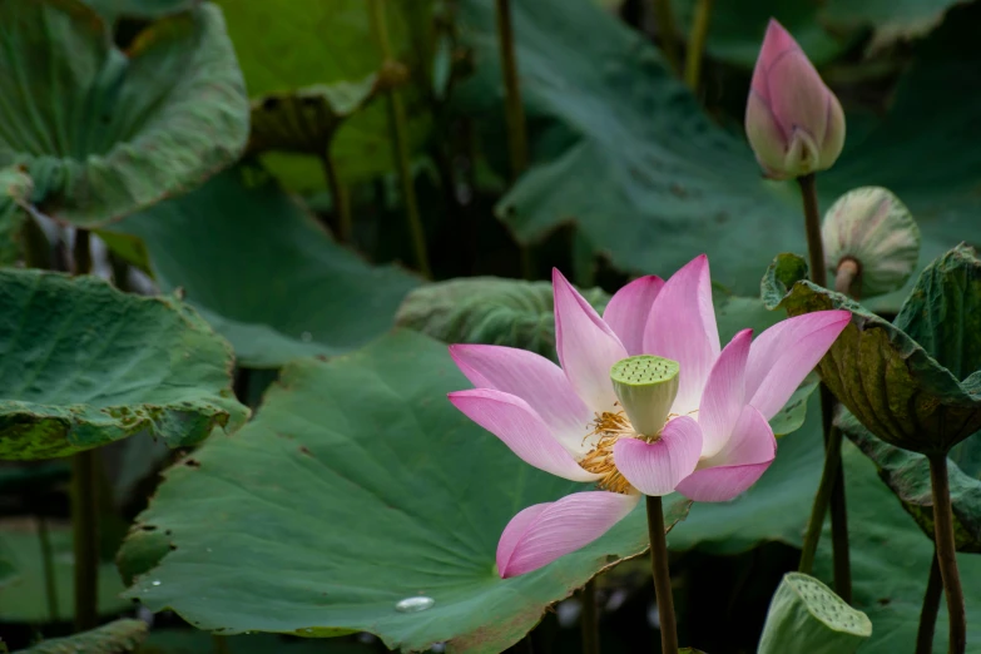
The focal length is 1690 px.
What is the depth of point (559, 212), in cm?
188.1
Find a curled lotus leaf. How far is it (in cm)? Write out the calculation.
Location: (307, 115)
Opposite edges: (249, 139), (378, 85)
Apparent size = sqrt((378 - 249)^2 + (139 - 85)^2) = 140 px
Actual size: about 15.6 cm
Depth = focal length * actual size / apparent size = 1690 * 15.6 / 140 = 188.3 cm
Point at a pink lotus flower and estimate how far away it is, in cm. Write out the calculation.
Location: (637, 417)
Opposite edges: (516, 451), (847, 320)
Apparent size = sqrt((847 - 516)^2 + (451 - 320)^2) = 356 px
Actual size: about 20.6 cm
Depth = focal length * actual size / apparent size = 1690 * 20.6 / 356 = 97.8 cm
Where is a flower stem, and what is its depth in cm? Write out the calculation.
Location: (827, 425)
Opposite edges: (812, 173), (842, 598)
Apparent size = sqrt((842 - 812)^2 + (598 - 173)^2) = 426 px
Actual size: about 30.1 cm
Depth = focal length * actual size / apparent size = 1690 * 30.1 / 426 = 119.4 cm
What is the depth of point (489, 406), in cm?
95.8
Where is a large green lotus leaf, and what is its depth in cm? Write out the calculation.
Location: (360, 511)
Opposite edges: (139, 516), (685, 511)
Apparent size = sqrt((685 - 139)^2 + (516 - 511)^2) = 546 px
Actual size: about 42.5 cm
Depth = focal length * actual size / apparent size = 1690 * 42.5 / 546 = 131.5 cm
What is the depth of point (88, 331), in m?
1.28
